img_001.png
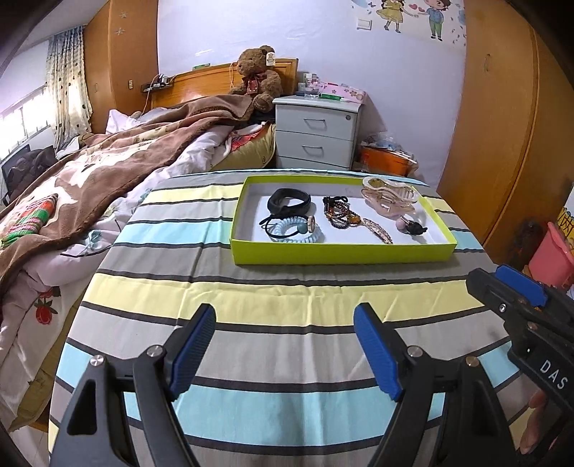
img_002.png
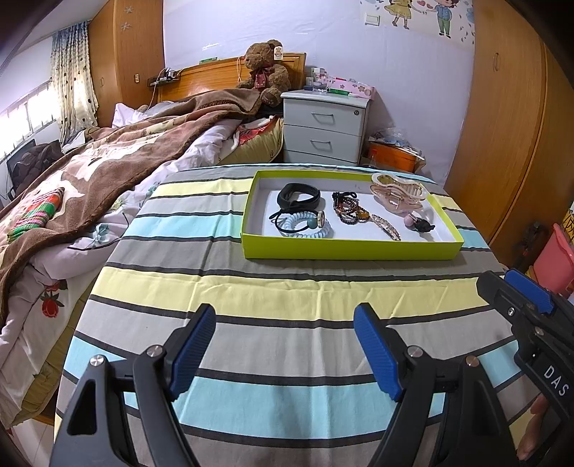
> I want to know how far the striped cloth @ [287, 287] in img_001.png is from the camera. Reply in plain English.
Its depth is about 21.3 cm.
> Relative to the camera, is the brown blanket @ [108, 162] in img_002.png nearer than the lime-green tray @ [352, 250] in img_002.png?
Nope.
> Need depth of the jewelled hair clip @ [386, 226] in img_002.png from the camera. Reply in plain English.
Roughly 27.1 cm.
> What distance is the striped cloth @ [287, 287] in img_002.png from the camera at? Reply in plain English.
21.1 cm, roughly.
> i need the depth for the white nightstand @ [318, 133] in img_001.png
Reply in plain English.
Estimated at 92.8 cm.
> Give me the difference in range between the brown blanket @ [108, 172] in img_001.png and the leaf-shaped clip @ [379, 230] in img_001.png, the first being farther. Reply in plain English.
Close to 24.9 cm.
